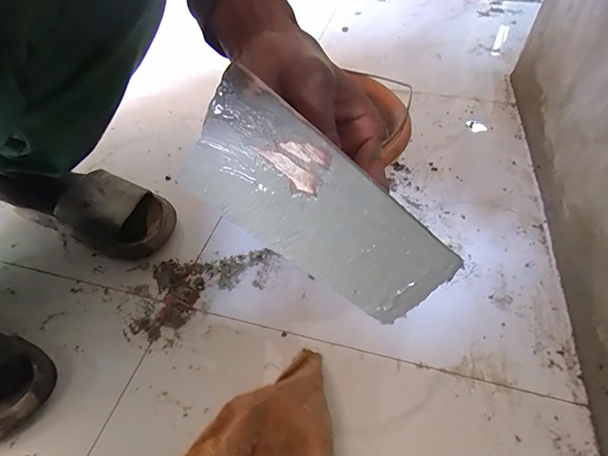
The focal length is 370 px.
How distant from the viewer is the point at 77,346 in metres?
0.452

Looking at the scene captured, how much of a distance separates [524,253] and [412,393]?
11.13 inches

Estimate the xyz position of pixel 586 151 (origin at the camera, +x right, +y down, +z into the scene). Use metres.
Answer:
(0.398, -0.108, 0.522)

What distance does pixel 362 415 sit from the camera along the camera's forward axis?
0.397 meters

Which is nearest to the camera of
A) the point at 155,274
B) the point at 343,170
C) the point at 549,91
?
the point at 343,170

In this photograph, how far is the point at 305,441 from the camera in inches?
13.94

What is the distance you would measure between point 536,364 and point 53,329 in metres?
0.593

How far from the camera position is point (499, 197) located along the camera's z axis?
0.633m

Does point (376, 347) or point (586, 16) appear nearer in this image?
point (376, 347)

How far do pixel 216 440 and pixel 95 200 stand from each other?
364 mm

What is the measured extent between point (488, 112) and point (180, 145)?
2.118ft

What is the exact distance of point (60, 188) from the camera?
0.524 m

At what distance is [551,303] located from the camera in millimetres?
488

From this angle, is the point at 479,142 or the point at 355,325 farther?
the point at 479,142

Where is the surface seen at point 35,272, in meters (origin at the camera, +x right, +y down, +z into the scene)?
(-0.388, 0.064, 0.536)

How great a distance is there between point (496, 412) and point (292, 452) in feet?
0.732

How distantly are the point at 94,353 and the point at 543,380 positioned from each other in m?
0.525

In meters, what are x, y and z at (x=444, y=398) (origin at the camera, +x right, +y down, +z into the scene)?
(0.155, 0.188, 0.410)

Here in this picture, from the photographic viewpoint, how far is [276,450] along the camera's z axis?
1.167 feet

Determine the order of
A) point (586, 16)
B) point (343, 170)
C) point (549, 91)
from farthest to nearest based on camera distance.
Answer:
point (549, 91) > point (586, 16) > point (343, 170)

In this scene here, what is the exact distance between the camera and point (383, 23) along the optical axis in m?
1.147

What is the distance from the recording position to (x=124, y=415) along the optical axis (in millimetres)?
403

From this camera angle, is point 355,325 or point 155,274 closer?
point 355,325
